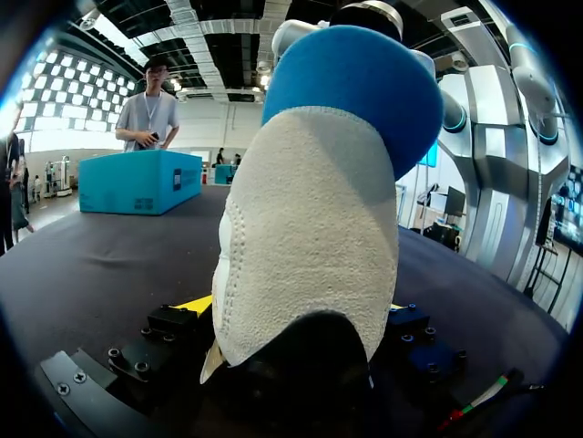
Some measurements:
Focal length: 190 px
Q1. Depth reading at the shoe at pixel (310, 229)? Tell me briefly.
A1. Roughly 5.3 cm.

Q2. quick check: the spot at pixel (202, 190) or the spot at pixel (434, 172) closer to cam? Tell me briefly.
A2. It's the spot at pixel (202, 190).

Q3. Need the farther of the spot at pixel (145, 154) and the spot at pixel (148, 122) from the camera. Tell me briefly.
A3. It's the spot at pixel (148, 122).

Q4. Estimate how far the shoe at pixel (310, 229) lies from the spot at pixel (433, 217) in the physical scene. Tell me briefly.
A4. approx 303.5 cm

Q5. Next: the spot at pixel (433, 217) or the spot at pixel (175, 76), which is closer to the camera? Tell me briefly.
A5. The spot at pixel (433, 217) is nearer.

Q6. how far away is the spot at pixel (145, 236) from the camera in this shot
Tell me briefly.
A6. Depth: 23.6 cm.

